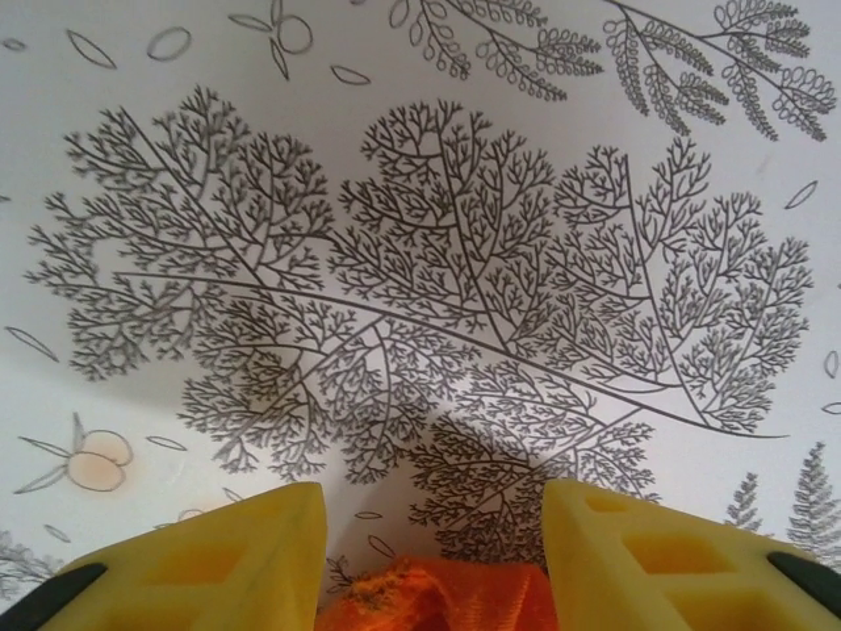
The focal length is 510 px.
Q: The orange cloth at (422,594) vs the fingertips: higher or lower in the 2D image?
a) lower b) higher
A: a)
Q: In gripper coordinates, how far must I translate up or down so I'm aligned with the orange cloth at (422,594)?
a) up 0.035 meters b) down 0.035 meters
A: b)
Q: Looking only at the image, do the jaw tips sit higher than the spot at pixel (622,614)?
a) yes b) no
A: a)
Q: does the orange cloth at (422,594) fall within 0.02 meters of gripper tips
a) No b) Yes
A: a)
